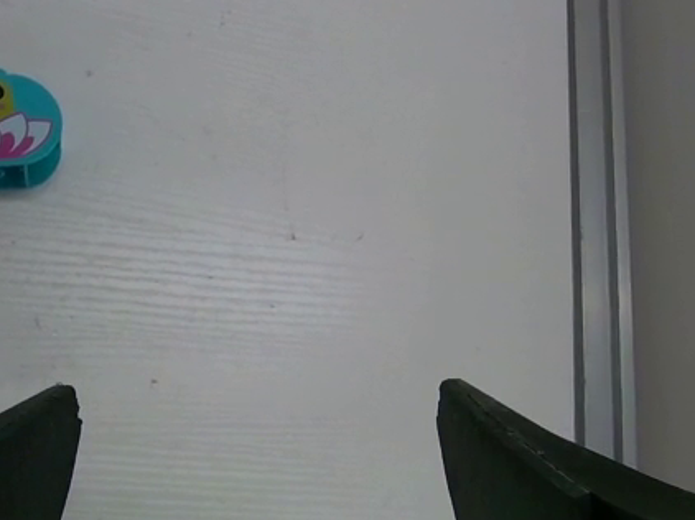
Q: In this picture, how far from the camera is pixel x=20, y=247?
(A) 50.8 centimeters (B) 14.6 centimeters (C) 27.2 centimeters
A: C
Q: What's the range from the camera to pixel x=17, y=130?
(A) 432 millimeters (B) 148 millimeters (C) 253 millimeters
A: C
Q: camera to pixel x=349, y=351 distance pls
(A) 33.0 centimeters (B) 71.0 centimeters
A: A
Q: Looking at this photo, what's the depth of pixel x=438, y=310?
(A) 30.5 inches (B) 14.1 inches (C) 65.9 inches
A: B
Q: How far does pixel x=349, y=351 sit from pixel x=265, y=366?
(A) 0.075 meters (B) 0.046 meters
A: B
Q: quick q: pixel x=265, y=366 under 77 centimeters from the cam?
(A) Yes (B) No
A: A
